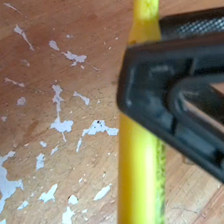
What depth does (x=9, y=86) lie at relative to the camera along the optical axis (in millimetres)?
221

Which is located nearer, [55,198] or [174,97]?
[174,97]

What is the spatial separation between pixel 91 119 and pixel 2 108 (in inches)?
2.67

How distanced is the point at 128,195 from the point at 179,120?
0.028m

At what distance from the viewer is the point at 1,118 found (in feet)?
0.705

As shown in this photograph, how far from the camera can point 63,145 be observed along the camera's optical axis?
0.750 ft

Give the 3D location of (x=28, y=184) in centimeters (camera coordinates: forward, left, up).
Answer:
(21.4, 5.7, -4.6)

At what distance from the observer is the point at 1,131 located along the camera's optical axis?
0.213 meters

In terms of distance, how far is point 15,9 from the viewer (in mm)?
234

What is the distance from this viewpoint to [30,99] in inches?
8.86

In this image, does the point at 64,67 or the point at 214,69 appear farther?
the point at 64,67

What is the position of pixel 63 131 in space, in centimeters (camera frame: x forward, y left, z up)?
(23.1, 3.6, -1.3)

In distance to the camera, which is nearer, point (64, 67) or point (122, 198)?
point (122, 198)

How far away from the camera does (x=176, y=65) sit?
0.229 ft

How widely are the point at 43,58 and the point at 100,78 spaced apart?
0.050m

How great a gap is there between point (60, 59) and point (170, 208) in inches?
5.94

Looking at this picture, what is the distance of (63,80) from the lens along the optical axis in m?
0.238

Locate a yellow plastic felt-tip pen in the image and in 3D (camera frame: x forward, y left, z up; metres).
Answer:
(140, 172), at (0.087, -0.009, -0.016)
